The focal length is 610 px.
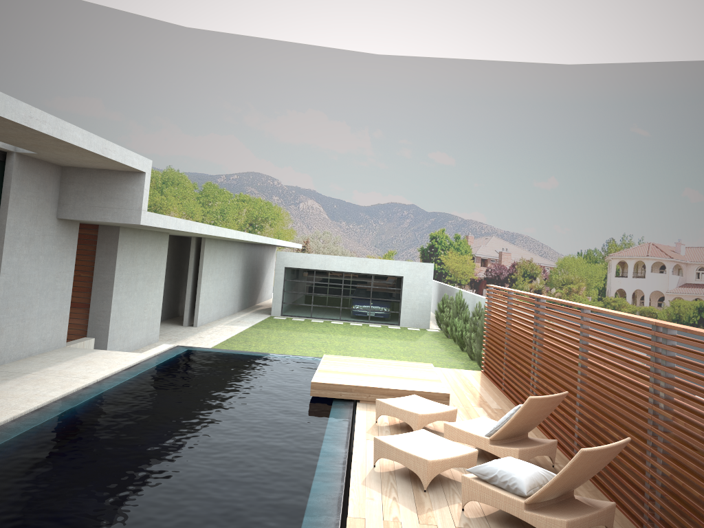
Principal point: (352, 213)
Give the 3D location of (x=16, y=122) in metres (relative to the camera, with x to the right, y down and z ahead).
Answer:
(-3.72, -1.01, 6.75)

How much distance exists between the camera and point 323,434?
7.09 m

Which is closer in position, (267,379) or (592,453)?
(592,453)

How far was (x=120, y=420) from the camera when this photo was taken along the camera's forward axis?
7.02 metres

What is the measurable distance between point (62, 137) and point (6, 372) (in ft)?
12.2

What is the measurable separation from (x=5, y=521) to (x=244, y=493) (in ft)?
5.84

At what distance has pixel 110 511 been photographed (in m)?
4.66

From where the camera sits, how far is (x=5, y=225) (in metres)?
9.20

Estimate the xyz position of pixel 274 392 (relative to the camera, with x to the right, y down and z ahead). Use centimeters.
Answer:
(-114, 265, 896)

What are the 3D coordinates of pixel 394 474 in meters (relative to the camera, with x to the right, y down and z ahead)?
(0.42, 2.55, 5.91)

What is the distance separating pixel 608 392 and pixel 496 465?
5.06ft

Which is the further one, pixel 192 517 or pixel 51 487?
pixel 51 487

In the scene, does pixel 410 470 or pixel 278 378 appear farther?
pixel 278 378

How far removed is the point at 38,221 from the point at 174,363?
3.31 m

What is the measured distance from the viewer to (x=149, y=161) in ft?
35.4

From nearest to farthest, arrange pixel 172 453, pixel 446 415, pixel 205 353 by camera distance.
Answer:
pixel 172 453, pixel 446 415, pixel 205 353

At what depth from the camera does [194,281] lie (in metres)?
20.7

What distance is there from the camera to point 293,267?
26305 mm

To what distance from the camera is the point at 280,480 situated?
219 inches

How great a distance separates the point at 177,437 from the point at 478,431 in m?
3.29

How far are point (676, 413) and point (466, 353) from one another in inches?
581

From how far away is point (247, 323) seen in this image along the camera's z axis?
22.4m

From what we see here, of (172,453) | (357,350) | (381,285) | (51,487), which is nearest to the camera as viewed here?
(51,487)
